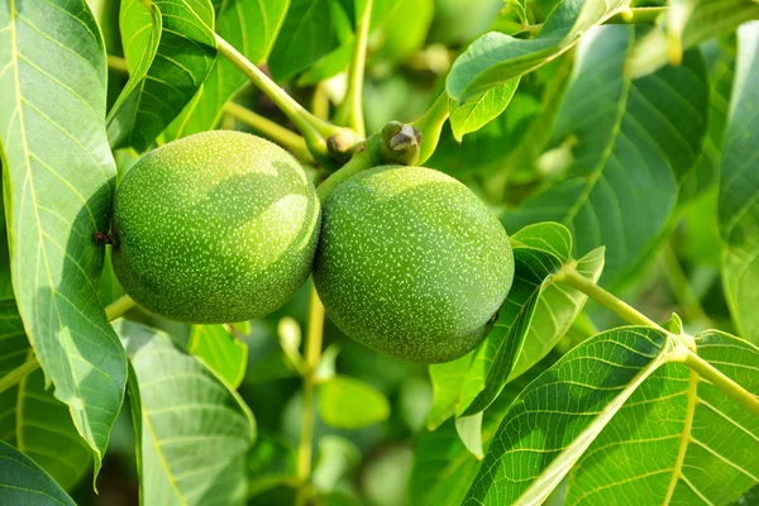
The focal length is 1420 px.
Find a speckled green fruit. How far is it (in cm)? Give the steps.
Pixel: (215, 229)
Endpoints: (114, 252), (316, 204)
Apparent size = √((316 − 114)² + (252 − 204)²) = 208 px
Real size ≈ 4.5 cm
Depth = focal length × real size ÷ apparent size = 1420 × 4.5 ÷ 208 = 30.7 cm
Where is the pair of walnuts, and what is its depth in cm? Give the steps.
Pixel: (282, 237)
Endpoints: (115, 210), (510, 282)
Apparent size = √((510 − 115)² + (282 − 210)²) = 402 px
Real size ≈ 8.7 cm
Depth = focal length × real size ÷ apparent size = 1420 × 8.7 ÷ 402 = 30.7 cm
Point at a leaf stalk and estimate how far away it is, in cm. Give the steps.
Pixel: (286, 104)
Endpoints: (215, 37), (329, 157)
Apparent size = √((329 − 215)² + (157 − 37)²) = 166 px
Real size ≈ 4.0 cm
Depth = focal length × real size ÷ apparent size = 1420 × 4.0 ÷ 166 = 34.2 cm
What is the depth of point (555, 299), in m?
0.340
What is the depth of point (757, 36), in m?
0.389
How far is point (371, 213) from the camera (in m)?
0.312
